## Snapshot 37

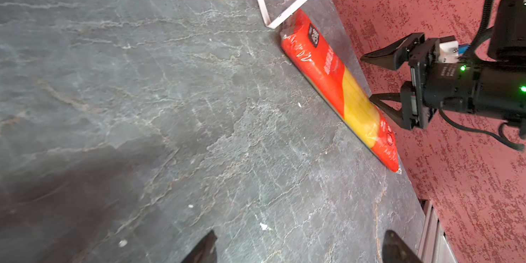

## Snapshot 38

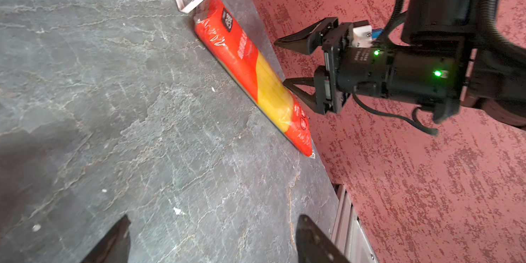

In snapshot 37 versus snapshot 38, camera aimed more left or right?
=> left
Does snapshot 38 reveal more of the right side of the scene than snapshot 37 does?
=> yes
